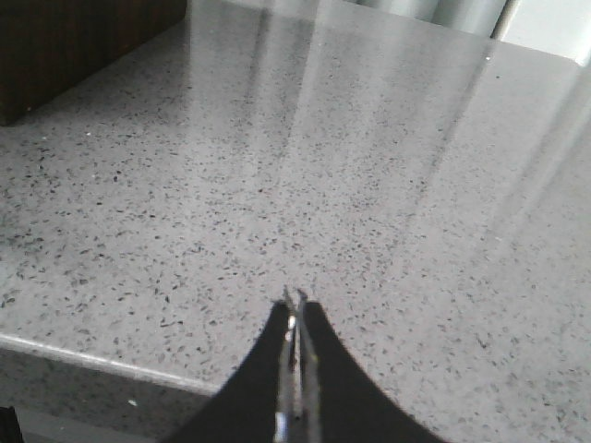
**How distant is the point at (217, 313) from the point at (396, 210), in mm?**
125

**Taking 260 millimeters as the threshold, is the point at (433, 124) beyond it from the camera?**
Yes

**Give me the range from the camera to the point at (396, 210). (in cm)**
25.6

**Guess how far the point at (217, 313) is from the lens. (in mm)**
176

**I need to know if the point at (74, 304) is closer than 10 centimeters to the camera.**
No

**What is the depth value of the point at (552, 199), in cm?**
30.5

